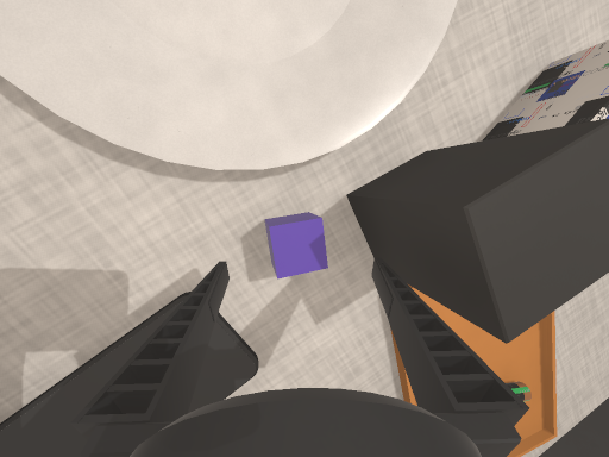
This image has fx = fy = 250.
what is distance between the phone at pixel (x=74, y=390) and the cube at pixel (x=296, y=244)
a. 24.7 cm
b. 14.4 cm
b. 14.4 cm
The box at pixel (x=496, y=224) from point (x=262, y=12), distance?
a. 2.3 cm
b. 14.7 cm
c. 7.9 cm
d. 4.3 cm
b. 14.7 cm
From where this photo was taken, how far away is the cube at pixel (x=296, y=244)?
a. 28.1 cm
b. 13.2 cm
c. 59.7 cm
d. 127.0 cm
b. 13.2 cm
